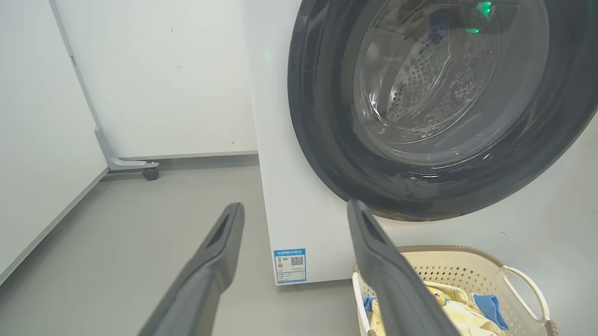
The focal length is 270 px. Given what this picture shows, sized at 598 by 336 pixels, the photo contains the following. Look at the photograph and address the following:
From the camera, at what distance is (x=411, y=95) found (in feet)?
1.53

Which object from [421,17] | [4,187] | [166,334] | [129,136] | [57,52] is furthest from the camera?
[129,136]

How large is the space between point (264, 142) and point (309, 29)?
0.17 metres

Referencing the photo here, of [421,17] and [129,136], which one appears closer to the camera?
[421,17]

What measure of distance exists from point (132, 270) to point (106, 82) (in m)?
0.72

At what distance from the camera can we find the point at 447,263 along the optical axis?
538 millimetres

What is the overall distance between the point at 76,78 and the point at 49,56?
0.12m

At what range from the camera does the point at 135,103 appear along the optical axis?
101.0 cm

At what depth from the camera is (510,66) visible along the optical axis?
0.43 metres

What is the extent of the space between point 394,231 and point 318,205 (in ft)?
0.57

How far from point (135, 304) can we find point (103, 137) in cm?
76.1

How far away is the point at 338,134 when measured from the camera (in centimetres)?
41.6

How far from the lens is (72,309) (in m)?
0.57

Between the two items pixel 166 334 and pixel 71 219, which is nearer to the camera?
pixel 166 334

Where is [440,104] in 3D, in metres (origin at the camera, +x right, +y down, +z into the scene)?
(0.249, -0.112, 0.478)

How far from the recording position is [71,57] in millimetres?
912

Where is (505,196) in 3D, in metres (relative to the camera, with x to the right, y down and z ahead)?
(0.363, 0.050, 0.468)

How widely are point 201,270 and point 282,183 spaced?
1.288ft

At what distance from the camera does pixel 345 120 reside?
1.382ft

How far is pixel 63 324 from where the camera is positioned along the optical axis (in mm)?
535

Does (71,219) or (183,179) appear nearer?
(71,219)

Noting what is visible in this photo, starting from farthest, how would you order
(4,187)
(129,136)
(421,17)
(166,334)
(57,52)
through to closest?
(129,136) → (57,52) → (4,187) → (421,17) → (166,334)

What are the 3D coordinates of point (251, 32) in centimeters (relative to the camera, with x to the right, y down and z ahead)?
(-6.2, -17.7, 35.2)
